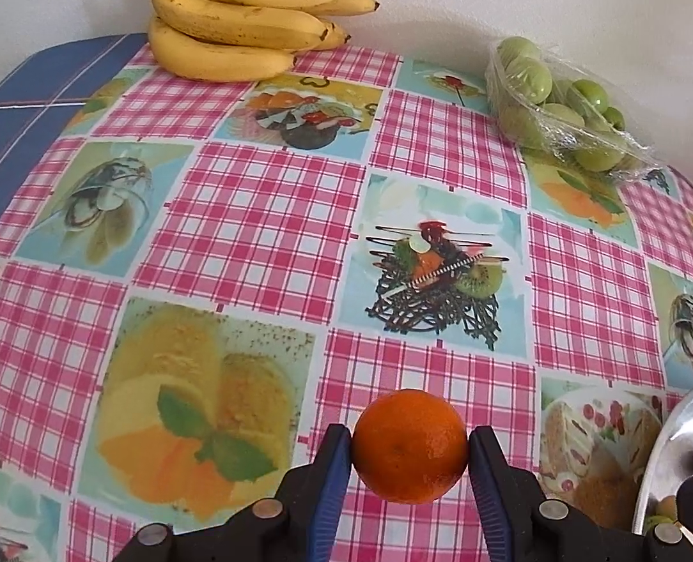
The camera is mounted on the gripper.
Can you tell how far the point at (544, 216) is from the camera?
It's 273 mm away.

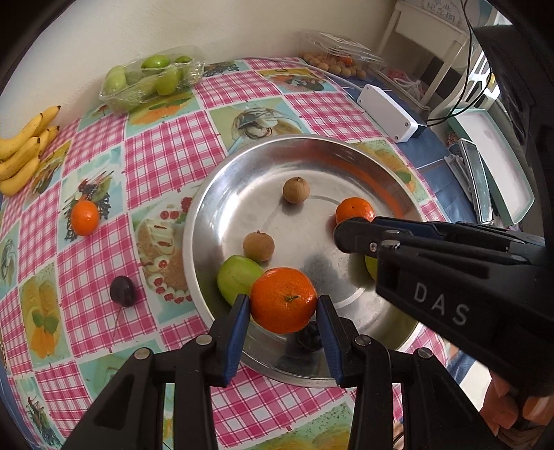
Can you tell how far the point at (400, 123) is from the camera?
It's 256 mm away.

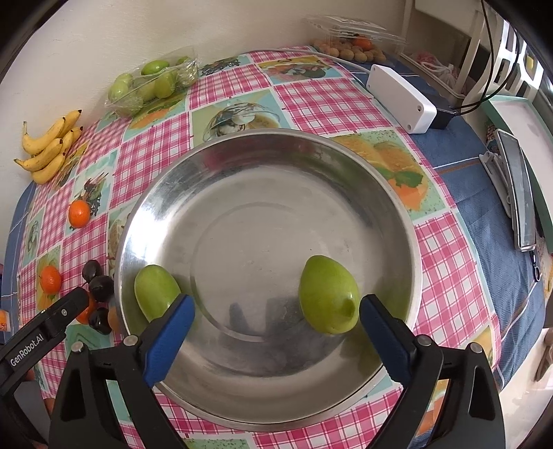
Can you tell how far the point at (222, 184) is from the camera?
It's 188 mm away.

